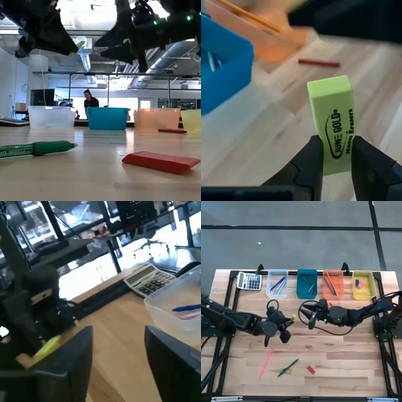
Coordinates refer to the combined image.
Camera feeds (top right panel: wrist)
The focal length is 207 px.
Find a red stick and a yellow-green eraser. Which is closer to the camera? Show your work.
Red stick: pixel (319, 62), depth ≈ 40.6 cm
Yellow-green eraser: pixel (335, 123), depth ≈ 10.0 cm
Comparison: 10.0 < 40.6
Closer: yellow-green eraser
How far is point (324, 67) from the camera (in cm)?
40.4
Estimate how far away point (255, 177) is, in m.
0.25
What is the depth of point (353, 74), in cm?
40.4
